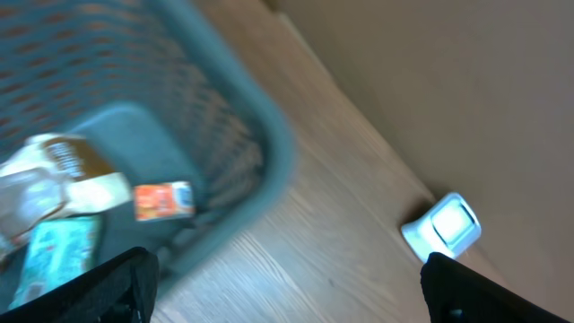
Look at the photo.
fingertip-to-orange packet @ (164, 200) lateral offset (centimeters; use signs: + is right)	-17.9
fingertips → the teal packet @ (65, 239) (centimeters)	39.7
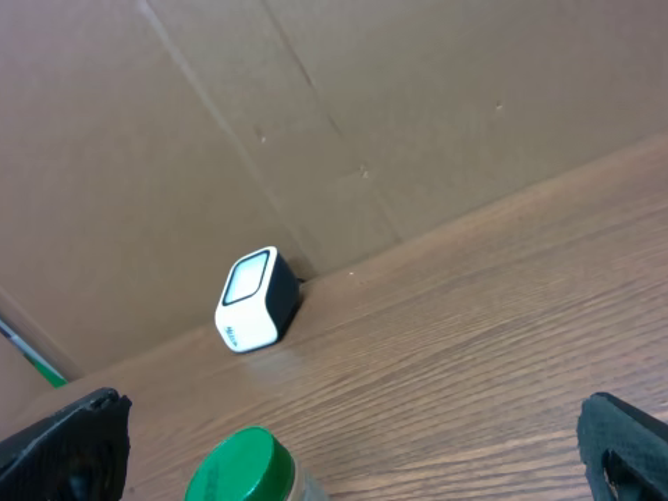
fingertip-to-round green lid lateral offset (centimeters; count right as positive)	-7.2
